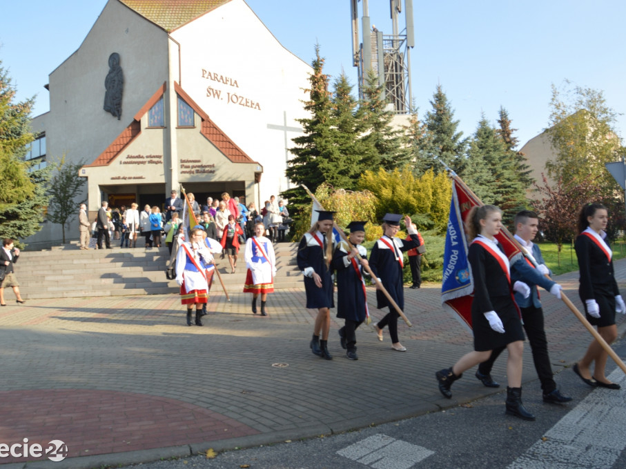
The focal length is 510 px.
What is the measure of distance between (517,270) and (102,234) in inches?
735

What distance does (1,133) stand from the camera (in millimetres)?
25962

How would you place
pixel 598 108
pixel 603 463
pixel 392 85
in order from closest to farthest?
pixel 603 463, pixel 598 108, pixel 392 85

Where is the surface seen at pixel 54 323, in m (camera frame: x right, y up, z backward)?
(-5.60, -1.92, -10.99)

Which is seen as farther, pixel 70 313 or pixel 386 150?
pixel 386 150

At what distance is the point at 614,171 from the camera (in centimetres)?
1272

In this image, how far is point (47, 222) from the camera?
117 ft

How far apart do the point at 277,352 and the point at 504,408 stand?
3455 millimetres

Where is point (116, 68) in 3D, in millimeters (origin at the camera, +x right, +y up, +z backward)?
(-12689, 10745, -32929)

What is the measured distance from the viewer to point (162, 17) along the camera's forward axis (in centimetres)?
3283

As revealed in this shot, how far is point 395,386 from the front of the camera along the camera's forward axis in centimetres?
544

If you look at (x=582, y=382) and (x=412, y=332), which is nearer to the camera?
(x=582, y=382)

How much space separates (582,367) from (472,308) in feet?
5.61

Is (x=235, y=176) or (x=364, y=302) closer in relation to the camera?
(x=364, y=302)

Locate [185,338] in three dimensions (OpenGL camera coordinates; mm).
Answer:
(-2205, -1793, -8805)

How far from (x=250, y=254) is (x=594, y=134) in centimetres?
3550

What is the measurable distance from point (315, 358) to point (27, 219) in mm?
23666

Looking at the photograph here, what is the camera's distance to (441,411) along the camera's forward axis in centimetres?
473

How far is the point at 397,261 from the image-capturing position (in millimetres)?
7308

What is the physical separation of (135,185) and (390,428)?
29.4 m

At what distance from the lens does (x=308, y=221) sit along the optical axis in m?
21.0

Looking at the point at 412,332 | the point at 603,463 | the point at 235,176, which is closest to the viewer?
the point at 603,463

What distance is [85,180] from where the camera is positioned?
3261 centimetres
